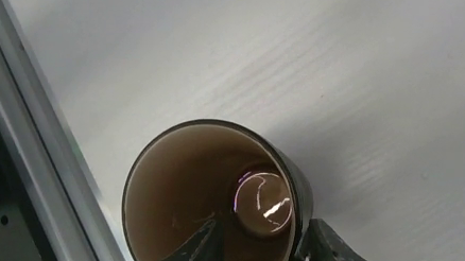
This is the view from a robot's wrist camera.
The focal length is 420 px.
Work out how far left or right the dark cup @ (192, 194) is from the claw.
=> From here, 34 millimeters left.
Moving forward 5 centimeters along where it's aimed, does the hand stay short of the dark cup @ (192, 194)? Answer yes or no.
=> no
